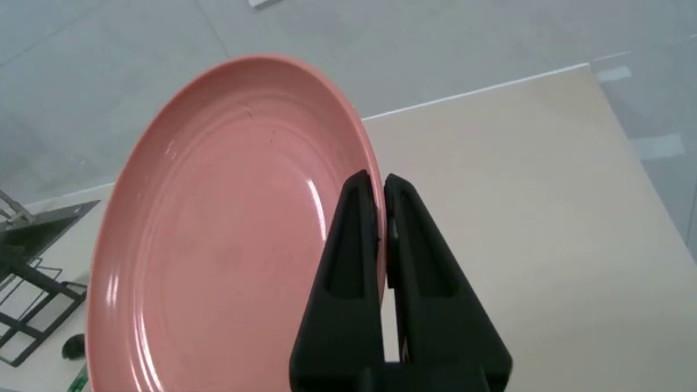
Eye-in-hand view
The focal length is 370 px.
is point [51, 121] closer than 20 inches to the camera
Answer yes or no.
no
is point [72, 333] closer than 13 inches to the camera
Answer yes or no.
no
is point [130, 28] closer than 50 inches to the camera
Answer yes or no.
yes
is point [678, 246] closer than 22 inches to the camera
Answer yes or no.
yes
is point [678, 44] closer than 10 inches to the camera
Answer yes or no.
no
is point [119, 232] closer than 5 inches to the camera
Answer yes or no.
no
